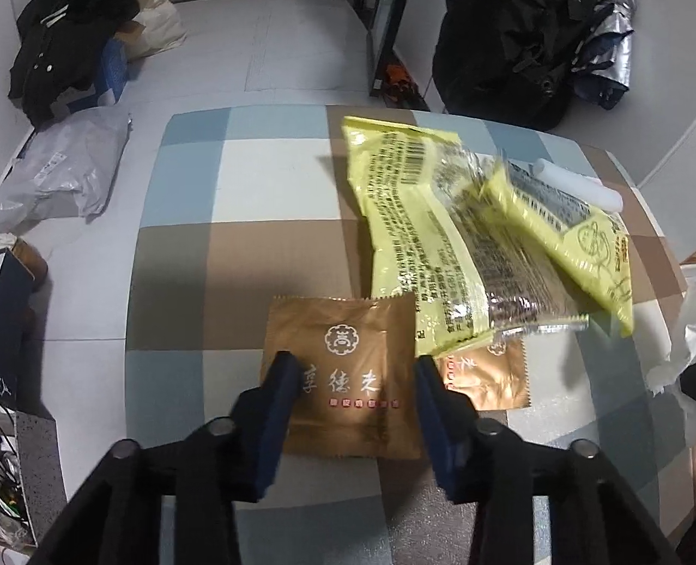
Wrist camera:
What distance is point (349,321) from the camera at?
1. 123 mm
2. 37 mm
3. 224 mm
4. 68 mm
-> 1.
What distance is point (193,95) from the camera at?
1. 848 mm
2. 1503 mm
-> 1.
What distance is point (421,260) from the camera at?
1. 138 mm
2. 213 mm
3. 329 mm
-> 1.
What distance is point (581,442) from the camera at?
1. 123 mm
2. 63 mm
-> 2.
